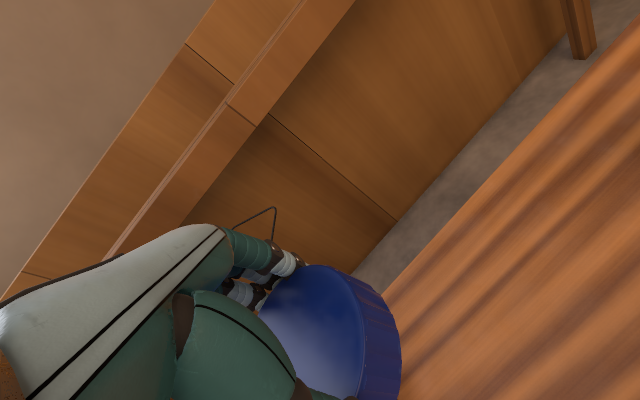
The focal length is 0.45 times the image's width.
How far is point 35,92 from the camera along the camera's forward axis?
3.373ft

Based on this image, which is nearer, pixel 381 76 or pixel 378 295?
pixel 378 295

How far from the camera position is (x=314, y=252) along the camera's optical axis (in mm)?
1428

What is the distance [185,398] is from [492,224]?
0.45 metres

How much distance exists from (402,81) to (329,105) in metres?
0.33

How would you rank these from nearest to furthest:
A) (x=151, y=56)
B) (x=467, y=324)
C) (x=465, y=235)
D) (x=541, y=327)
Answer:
(x=541, y=327) < (x=467, y=324) < (x=465, y=235) < (x=151, y=56)

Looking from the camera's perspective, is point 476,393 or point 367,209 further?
point 367,209

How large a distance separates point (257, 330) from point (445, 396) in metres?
0.39

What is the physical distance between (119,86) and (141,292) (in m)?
1.33

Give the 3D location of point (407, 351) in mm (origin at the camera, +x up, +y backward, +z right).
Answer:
(-213, -422, 123)

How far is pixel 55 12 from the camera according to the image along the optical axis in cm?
96.1

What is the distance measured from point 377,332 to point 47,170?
4.856ft

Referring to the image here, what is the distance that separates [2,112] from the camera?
1018mm

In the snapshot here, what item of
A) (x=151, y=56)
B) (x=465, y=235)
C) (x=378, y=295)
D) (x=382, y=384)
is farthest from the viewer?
(x=151, y=56)

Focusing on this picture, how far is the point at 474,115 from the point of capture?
1432 mm

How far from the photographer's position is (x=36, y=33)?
965mm

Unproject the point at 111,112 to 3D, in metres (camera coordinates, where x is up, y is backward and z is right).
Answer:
(0.332, -1.137, -0.791)

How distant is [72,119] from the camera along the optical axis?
110.0 centimetres

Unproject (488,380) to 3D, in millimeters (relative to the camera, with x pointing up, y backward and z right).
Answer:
(-208, -345, 194)

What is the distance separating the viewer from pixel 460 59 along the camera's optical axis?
4.127ft

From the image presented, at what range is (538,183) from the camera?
1.351 feet

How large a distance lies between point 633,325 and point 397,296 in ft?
0.85

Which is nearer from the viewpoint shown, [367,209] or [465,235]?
[465,235]
